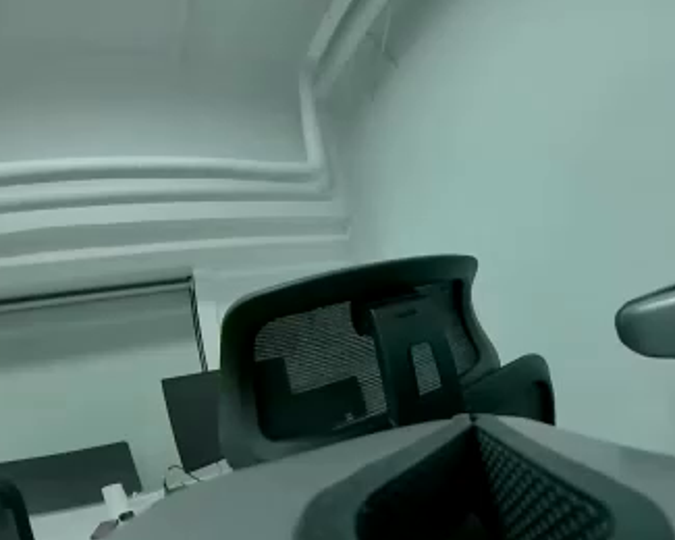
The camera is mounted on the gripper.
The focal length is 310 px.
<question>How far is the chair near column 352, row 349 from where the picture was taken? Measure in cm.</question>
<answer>Roughly 31.3 cm from the viewpoint.</answer>
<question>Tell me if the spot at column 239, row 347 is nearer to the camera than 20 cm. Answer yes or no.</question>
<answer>no</answer>
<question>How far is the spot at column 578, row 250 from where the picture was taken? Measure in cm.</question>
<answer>Maybe 78.1 cm.</answer>
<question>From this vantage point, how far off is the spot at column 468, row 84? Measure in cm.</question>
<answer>It's roughly 114.2 cm from the lens.</answer>
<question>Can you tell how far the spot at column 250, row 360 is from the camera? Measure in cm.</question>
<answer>That's 30.5 cm.</answer>
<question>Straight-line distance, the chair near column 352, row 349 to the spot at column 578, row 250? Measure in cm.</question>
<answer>It's about 87.7 cm.</answer>
